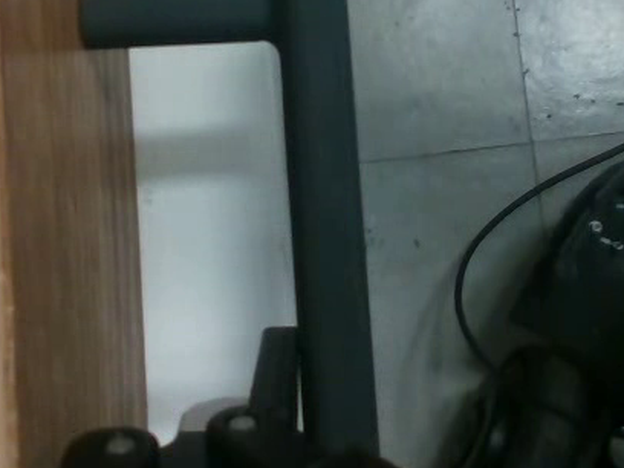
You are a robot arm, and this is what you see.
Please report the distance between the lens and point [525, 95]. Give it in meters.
Maybe 0.798 m.
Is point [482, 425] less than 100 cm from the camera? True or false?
true
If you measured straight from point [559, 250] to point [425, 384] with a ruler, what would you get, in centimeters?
Around 18.4 cm, point to point.
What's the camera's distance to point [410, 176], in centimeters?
79.3 cm from the camera.
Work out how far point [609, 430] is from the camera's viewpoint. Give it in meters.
Close to 0.653 m.
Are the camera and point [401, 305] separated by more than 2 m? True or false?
false
